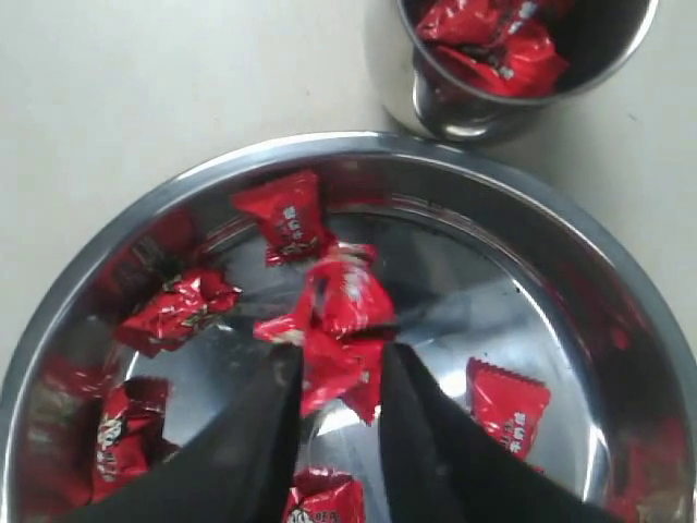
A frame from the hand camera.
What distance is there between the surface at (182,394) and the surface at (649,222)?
Best guess: 19.0 cm.
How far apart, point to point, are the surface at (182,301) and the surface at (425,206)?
I get 9.2 cm.
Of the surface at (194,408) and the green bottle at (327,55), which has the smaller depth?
I don't see a green bottle.
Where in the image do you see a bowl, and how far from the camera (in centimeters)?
(109,250), 16.8 cm
